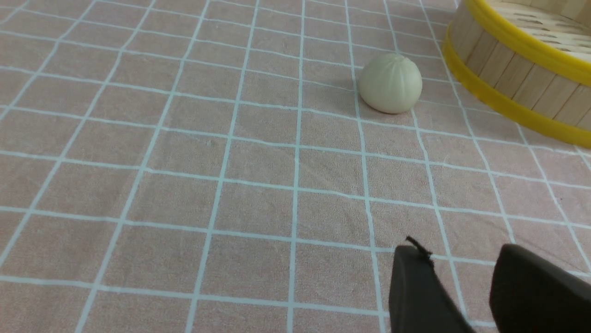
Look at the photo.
### How far is pixel column 361, row 66 from where the picture was taken? (Unit: m)
About 0.387 m.

### Okay, pixel column 563, row 198 versus pixel column 471, row 285: which one's closer to the camera?
Pixel column 471, row 285.

### I need to know: is pixel column 294, row 254 nearer the camera than pixel column 133, row 20 is? True or false?
True.

### How far into the scene is pixel column 174, row 200, counting from the camera? (Unit: m)
About 0.248 m.

### Give an estimate of the distance between pixel column 294, row 254 and pixel column 471, row 285. (Unit: m)
About 0.104 m.

### Estimate the camera's range to pixel column 216, row 168. (Unit: m)
About 0.271 m.

